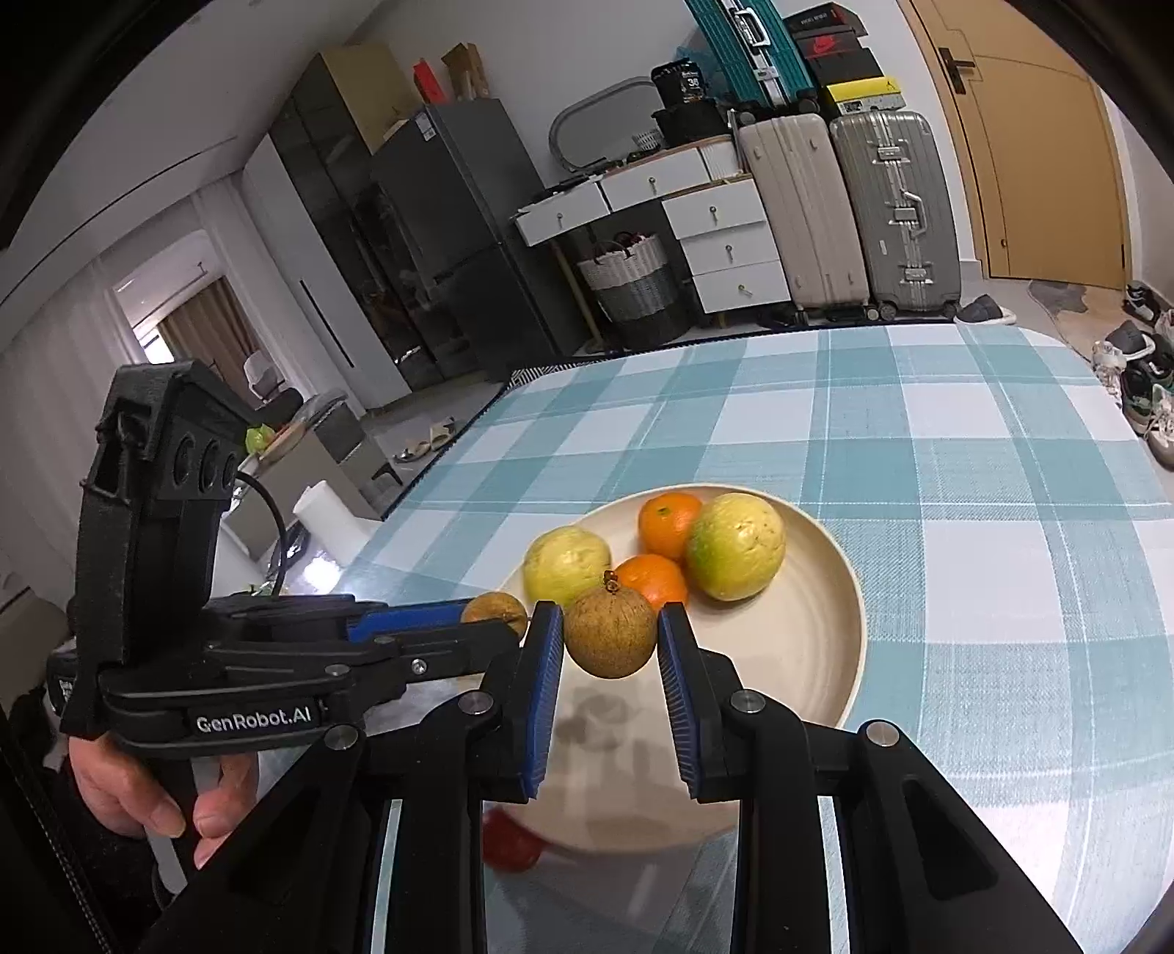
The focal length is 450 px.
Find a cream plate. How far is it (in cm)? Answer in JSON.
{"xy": [613, 789], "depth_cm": 17.0}
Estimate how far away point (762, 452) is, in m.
0.310
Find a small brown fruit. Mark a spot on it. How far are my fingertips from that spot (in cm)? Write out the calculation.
Where the fingertips would meet: pixel (611, 632), depth ≈ 12.9 cm
Small brown fruit: pixel (609, 627), depth ≈ 12.1 cm
Forward = object depth - fingertip depth = 12.1 - 12.9 = -0.8 cm
Right of the fingertips ≈ -0.1 cm
Down from the fingertips ≈ -0.4 cm
Distance = √(forward² + right² + down²) = √((-0.8)² + (-0.1)² + (-0.4)²) = 0.9 cm
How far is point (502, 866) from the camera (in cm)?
14.5
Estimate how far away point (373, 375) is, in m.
2.884
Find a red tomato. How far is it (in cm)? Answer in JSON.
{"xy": [511, 849], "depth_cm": 14.5}
